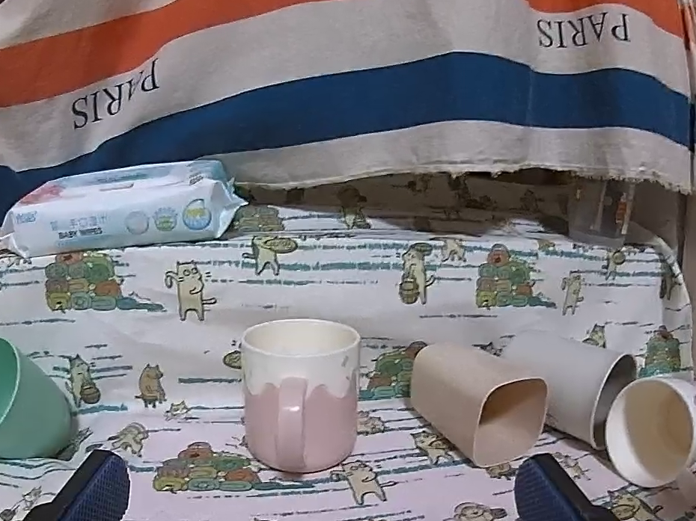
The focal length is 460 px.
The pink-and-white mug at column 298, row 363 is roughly 0.077 m across.
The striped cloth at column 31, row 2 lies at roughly 0.289 m from the camera.
